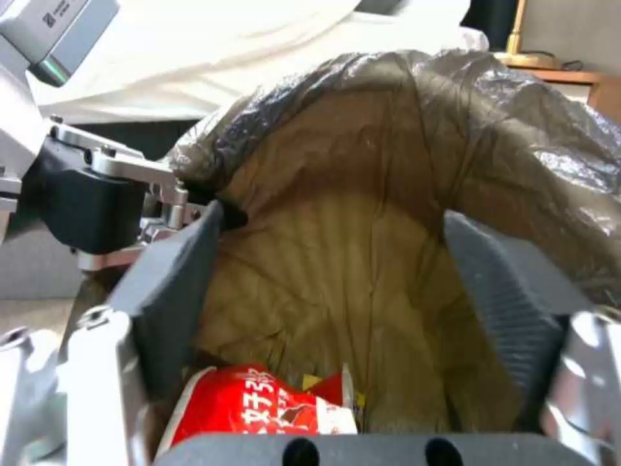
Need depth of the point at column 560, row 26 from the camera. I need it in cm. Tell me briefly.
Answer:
The camera is 84.8 centimetres from the point at column 560, row 26.
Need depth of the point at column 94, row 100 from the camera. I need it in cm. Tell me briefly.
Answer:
The camera is 59.5 centimetres from the point at column 94, row 100.
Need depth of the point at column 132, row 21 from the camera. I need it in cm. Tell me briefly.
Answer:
The camera is 56.6 centimetres from the point at column 132, row 21.
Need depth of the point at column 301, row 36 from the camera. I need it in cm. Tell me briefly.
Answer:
The camera is 70.6 centimetres from the point at column 301, row 36.
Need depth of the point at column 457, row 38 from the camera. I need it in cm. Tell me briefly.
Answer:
The camera is 85.4 centimetres from the point at column 457, row 38.
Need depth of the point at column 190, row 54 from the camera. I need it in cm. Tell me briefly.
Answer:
The camera is 61.6 centimetres from the point at column 190, row 54.
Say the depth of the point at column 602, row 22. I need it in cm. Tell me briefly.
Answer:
Close to 77.2 centimetres.
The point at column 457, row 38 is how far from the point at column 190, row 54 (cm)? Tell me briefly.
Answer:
Estimated: 69.2 centimetres.
